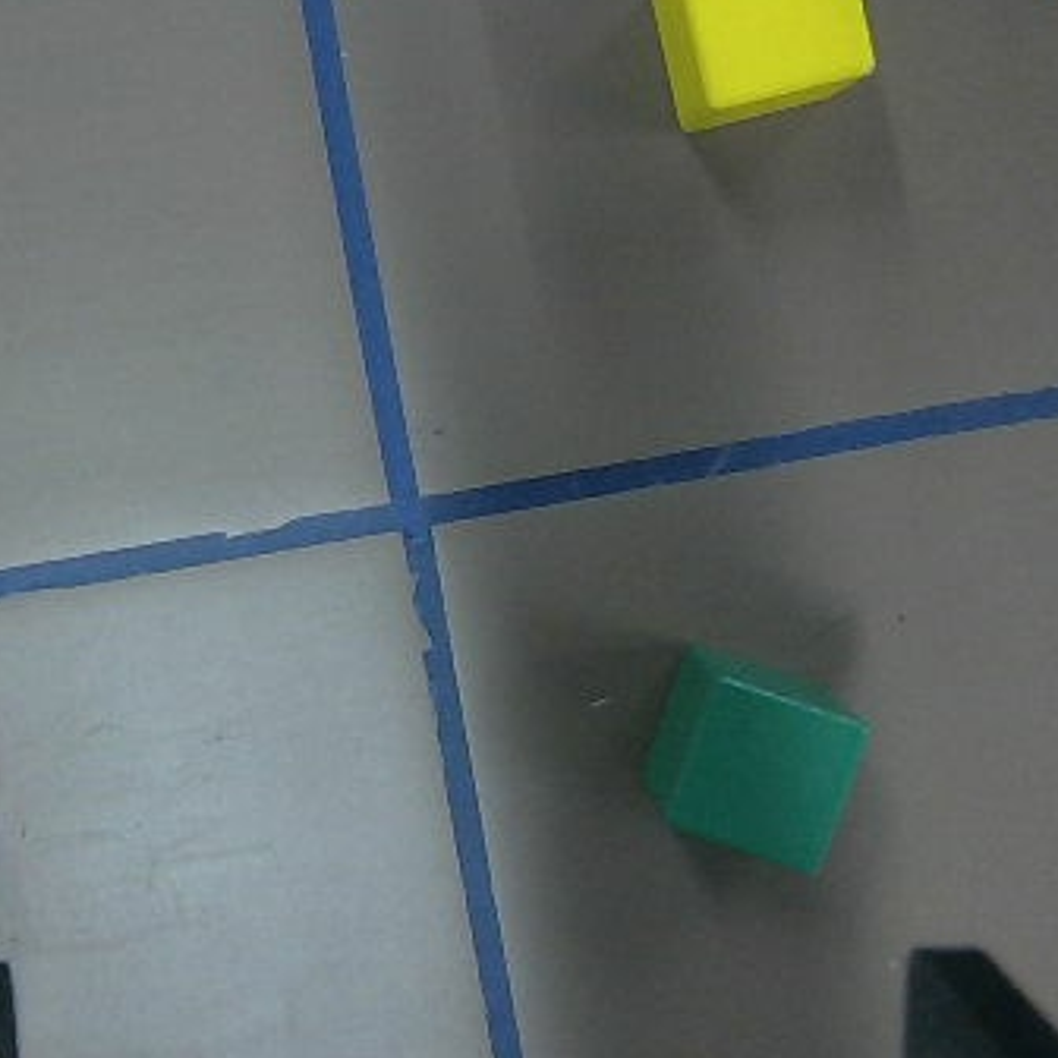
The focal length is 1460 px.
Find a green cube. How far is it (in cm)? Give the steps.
Pixel: (757, 757)
Edges: (658, 728), (850, 791)
Apparent size = √((850 − 658)² + (791 − 728)²) = 202 px
Physical size ≈ 6.0 cm
Distance = focal length × physical size / apparent size = 1460 × 6.0 / 202 = 43.4 cm
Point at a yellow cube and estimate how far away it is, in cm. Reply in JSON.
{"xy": [763, 33], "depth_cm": 42.3}
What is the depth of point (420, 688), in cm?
49.4
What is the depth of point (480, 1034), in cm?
50.3
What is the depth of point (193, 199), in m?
0.485
